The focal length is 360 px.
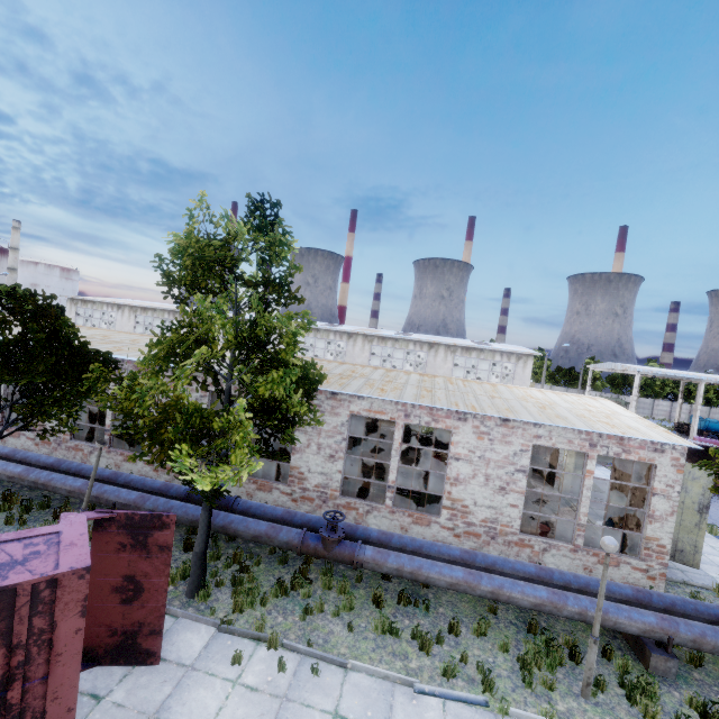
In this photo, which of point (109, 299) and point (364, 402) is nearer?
point (364, 402)

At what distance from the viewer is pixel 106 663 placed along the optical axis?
270 inches

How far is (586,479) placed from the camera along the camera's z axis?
11.7 metres

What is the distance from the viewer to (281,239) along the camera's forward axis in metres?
8.20

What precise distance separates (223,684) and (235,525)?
12.9 ft

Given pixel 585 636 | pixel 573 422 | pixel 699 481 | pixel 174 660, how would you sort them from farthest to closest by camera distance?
pixel 699 481, pixel 573 422, pixel 585 636, pixel 174 660

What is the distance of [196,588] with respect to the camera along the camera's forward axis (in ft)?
29.3

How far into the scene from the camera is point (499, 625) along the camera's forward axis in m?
9.41

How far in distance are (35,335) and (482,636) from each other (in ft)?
46.2

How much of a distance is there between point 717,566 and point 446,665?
13.8 meters

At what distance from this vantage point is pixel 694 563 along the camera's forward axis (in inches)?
529

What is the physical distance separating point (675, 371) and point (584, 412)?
46719mm

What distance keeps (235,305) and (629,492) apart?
15112 millimetres

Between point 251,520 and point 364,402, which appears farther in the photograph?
point 364,402

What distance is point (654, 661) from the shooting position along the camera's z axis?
8430 millimetres

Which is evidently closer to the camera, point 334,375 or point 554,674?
point 554,674

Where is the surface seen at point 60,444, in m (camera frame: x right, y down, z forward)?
(-12.94, 3.67, 15.54)

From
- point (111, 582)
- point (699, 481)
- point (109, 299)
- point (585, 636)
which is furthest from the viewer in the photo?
point (109, 299)

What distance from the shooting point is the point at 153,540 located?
6.86 m

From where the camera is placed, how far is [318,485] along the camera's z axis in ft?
43.9

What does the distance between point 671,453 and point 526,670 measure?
316 inches

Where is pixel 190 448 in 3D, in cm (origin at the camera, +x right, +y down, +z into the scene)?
(-353, 186, 750)

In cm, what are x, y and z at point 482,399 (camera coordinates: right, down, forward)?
(484, 157, 1416)
